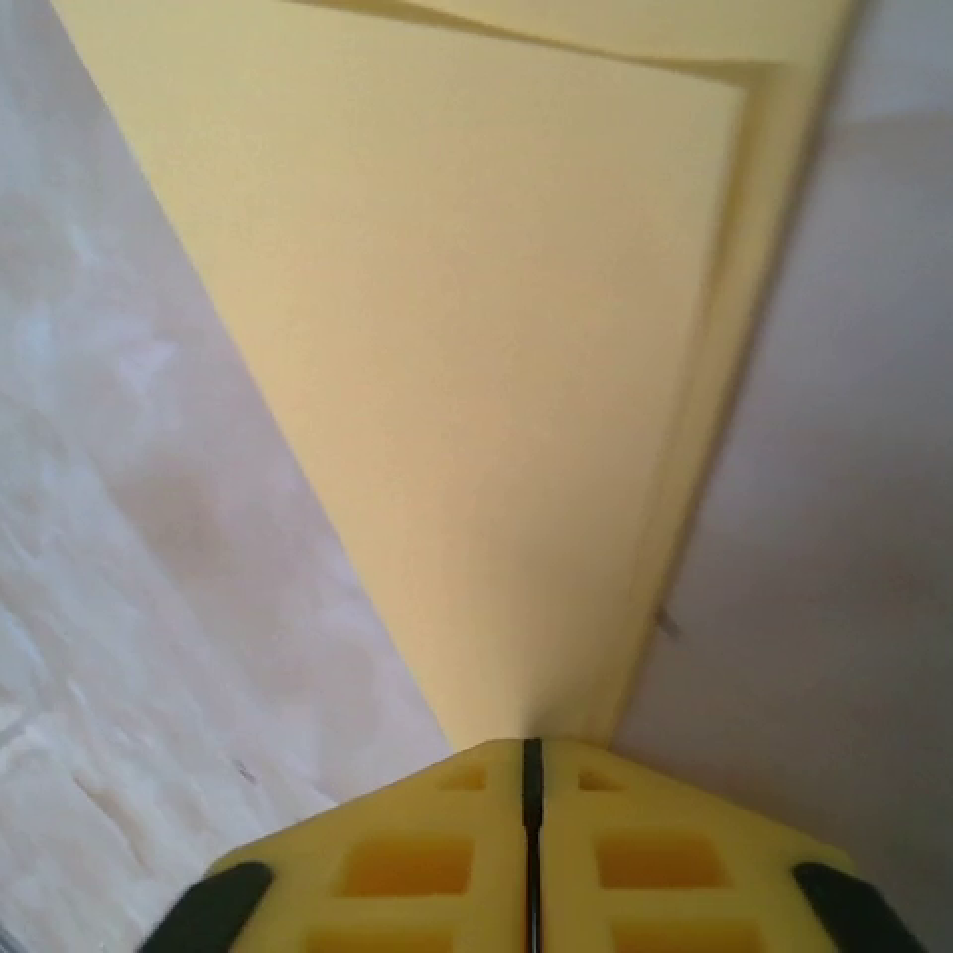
- By how much should the gripper move forward to bring its tips level with the yellow sheet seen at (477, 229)? (in millimetres) Return JSON.
- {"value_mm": 15}
- side-to-side offset of the yellow sheet from fingertips
(in millimetres) Return JSON. Positive means left.
- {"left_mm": 6}
- Quick one: in the hand's frame, is the yellow sheet up or down from the tool line, and how far? (in millimetres) Return JSON. Use signs: + is down.
- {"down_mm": -61}
